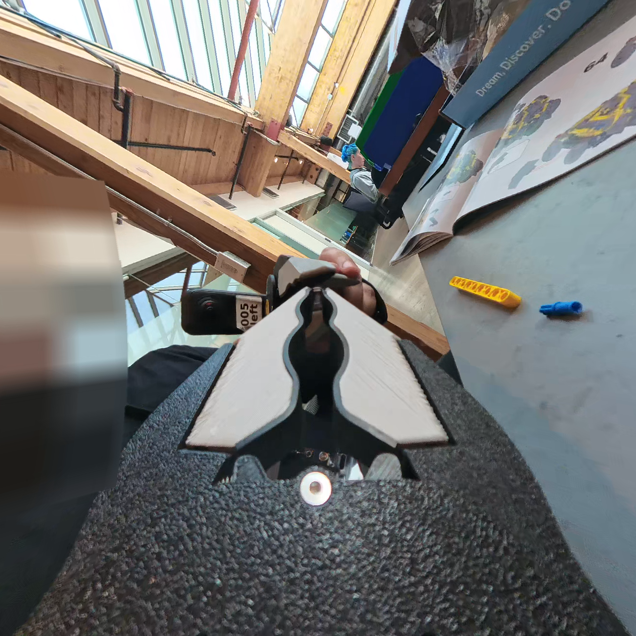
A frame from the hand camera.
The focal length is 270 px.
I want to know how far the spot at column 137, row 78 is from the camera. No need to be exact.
8 feet
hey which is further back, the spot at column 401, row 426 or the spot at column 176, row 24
the spot at column 176, row 24
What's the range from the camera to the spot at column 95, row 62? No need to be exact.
7 feet
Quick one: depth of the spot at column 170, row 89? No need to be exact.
9 feet
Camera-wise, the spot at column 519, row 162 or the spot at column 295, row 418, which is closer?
the spot at column 295, row 418
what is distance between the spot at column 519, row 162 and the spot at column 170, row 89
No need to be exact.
13 feet
